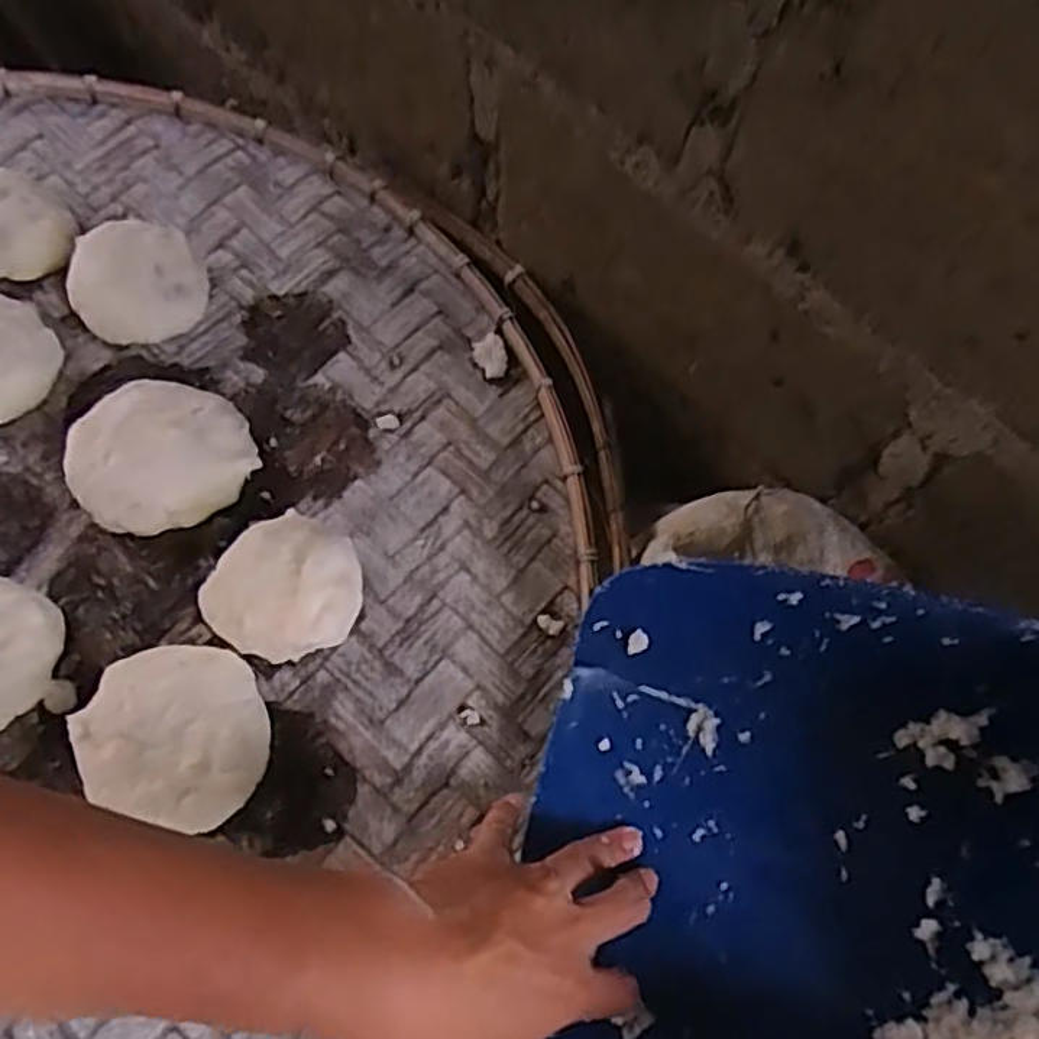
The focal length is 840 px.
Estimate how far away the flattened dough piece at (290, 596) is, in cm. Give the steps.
Edge pixels: (198, 591), (363, 591)
Physical size ≈ 9.7 cm
Size in pixels = 363 - 198 = 165 px
Distance from the camera = focal length * physical size / size in pixels = 840 * 9.7 / 165 = 49.4 cm
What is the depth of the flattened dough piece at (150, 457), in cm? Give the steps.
Edge pixels: (62, 463), (262, 462)
Physical size ≈ 12.2 cm
Size in pixels = sqrt((262 - 62)^2 + (463 - 462)^2) = 200 px
Distance from the camera = focal length * physical size / size in pixels = 840 * 12.2 / 200 = 51.2 cm
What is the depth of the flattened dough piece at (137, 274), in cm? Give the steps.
Edge pixels: (65, 283), (210, 284)
Physical size ≈ 9.9 cm
Size in pixels = sqrt((210 - 65)^2 + (284 - 283)^2) = 145 px
Distance from the camera = focal length * physical size / size in pixels = 840 * 9.9 / 145 = 57.4 cm
